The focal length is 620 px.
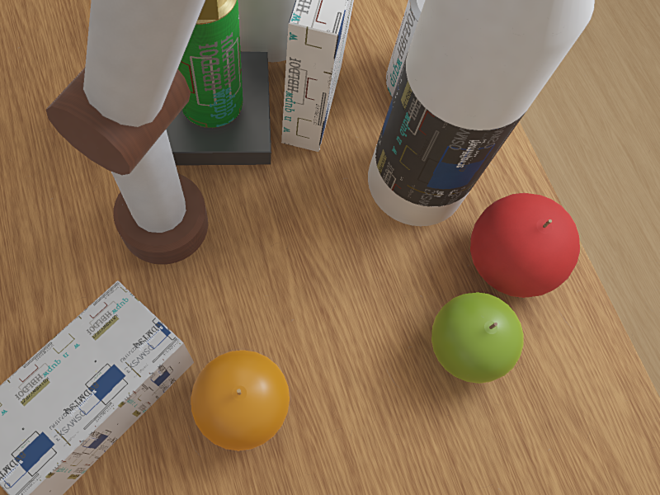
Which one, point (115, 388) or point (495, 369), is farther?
point (495, 369)

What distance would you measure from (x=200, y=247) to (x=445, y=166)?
21.0 centimetres

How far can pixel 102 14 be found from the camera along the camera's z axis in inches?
9.24

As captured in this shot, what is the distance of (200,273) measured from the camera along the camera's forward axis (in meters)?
0.499

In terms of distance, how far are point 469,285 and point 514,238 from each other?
7.4cm

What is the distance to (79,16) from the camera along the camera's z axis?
1.892ft

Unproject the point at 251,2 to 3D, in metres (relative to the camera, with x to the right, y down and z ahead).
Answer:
(-0.066, -0.204, 0.514)

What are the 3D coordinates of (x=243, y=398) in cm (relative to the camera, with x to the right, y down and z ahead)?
(-5.7, 9.9, 40.5)

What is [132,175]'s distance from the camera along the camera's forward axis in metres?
0.384

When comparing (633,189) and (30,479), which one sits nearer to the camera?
(30,479)

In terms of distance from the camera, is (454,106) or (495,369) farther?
(495,369)

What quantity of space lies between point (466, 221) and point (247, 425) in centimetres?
26.1

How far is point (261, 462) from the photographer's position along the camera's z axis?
45.2 centimetres

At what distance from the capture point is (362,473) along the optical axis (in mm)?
456

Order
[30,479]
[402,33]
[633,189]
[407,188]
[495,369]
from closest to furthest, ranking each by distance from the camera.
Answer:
[30,479] → [495,369] → [407,188] → [402,33] → [633,189]

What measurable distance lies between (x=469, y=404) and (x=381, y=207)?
17.8cm

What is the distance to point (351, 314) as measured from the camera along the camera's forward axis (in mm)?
499

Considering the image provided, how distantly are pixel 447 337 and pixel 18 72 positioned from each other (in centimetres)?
43.6

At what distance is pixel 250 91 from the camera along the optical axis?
0.539m

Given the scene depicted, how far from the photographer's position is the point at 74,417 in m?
0.383

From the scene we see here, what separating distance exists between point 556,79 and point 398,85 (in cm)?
139.8

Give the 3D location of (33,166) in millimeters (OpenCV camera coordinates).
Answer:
(-249, -68, 517)

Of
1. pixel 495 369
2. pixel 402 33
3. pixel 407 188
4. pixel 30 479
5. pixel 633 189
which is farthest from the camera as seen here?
pixel 633 189
